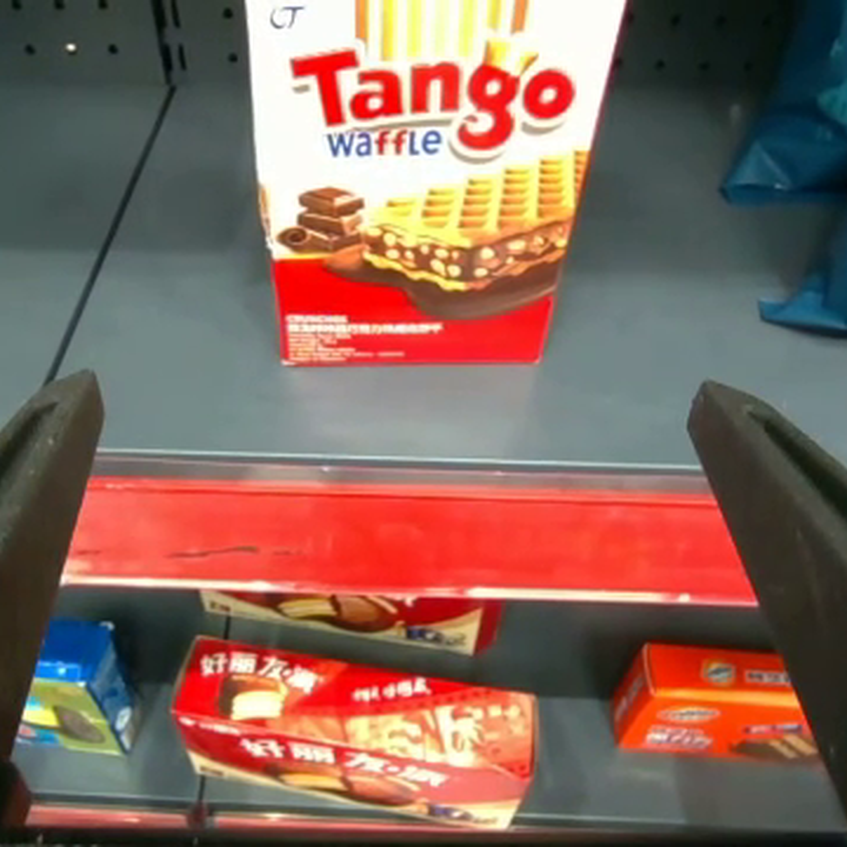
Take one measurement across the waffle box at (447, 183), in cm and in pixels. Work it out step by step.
True size ≈ 9.9 cm
Opposite edges: (257, 183), (582, 183)
Size in the image = 582 - 257 = 325 px
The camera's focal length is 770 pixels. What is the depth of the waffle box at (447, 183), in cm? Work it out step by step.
Distance = focal length * true size / size in the image = 770 * 9.9 / 325 = 23.5 cm
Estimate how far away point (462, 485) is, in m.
0.250
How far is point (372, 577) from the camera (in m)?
0.258
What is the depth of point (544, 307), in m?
0.267
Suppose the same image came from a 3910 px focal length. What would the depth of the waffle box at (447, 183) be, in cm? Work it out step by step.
Distance = focal length * true size / size in the image = 3910 * 9.9 / 325 = 119.1 cm
